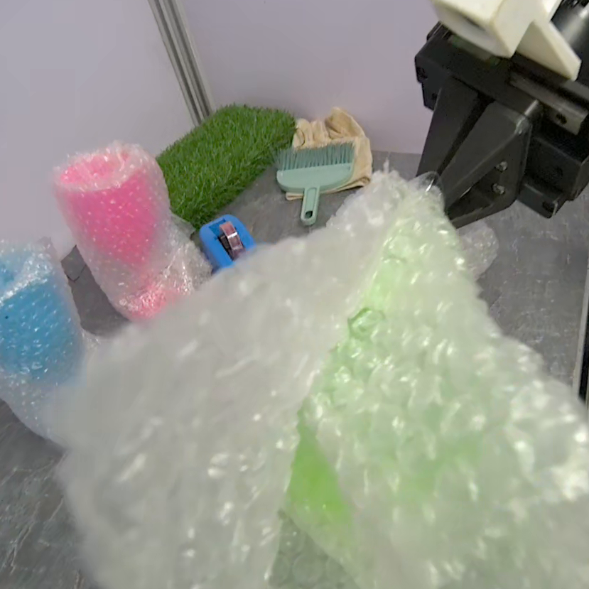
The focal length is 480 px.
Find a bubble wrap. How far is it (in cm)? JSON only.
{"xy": [146, 263], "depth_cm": 54.2}
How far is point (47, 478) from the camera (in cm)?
45.5
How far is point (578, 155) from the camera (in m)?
0.21
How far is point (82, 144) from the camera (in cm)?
74.5
